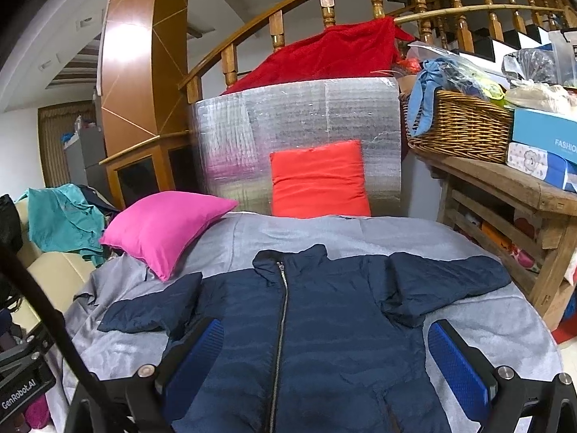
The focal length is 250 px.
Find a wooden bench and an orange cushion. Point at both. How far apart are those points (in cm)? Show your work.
Wooden bench: at (520, 188), depth ≈ 38.1 cm
Orange cushion: at (320, 180), depth ≈ 98.0 cm
Gap in the image plane ≈ 44.8 cm
Depth gap = 98.0 − 38.1 = 59.9 cm
Straight-line distance = √(gap in the image plane² + depth gap²) = √(44.8² + 59.9²) = 74.8 cm
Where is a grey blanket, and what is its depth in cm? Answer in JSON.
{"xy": [492, 325], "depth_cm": 37.6}
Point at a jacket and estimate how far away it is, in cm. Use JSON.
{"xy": [320, 345], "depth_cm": 37.8}
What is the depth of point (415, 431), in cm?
23.0
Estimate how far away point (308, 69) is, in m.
0.876
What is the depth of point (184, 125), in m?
0.976
